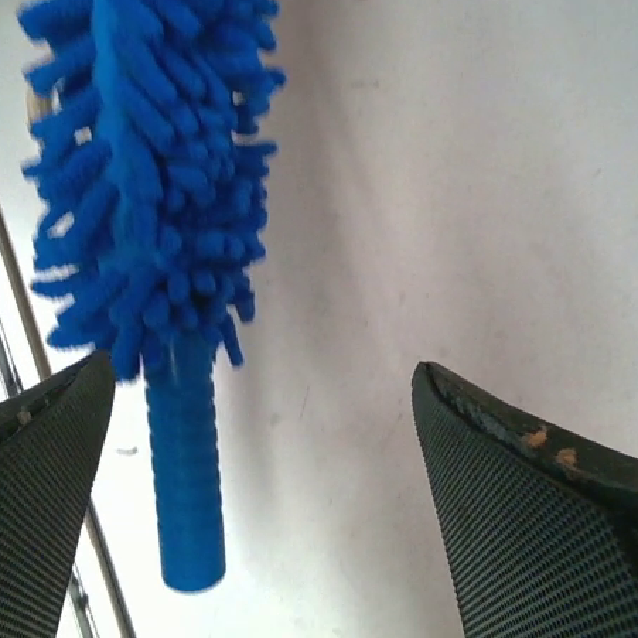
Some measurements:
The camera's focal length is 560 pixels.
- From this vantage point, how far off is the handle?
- 7.2 in.
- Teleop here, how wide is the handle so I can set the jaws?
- 0.9 in.
